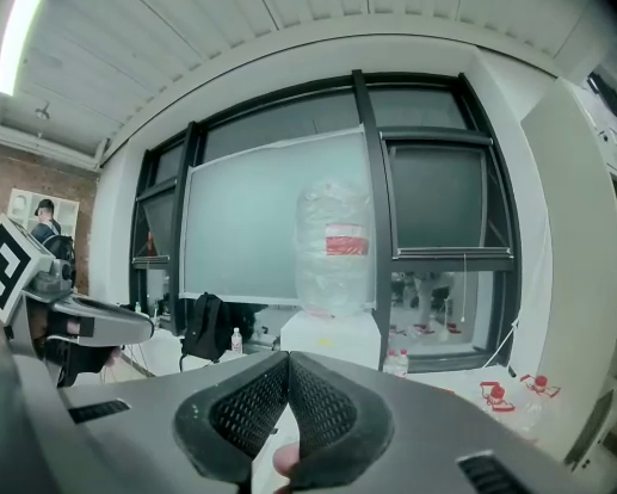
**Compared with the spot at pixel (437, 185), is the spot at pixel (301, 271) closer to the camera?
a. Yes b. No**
a

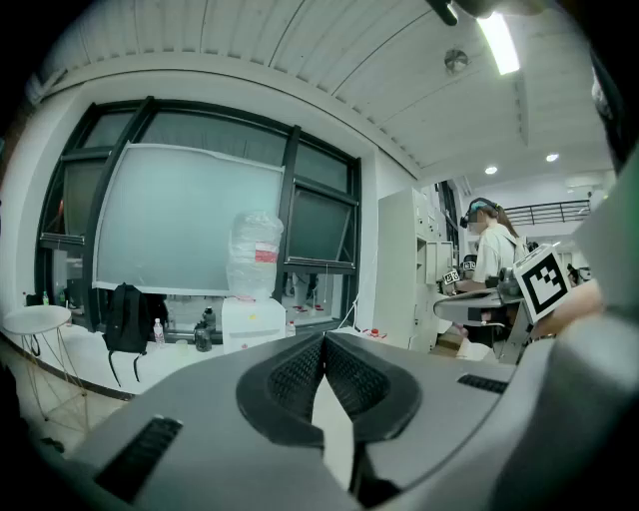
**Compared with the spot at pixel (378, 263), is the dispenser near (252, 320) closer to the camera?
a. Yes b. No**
a

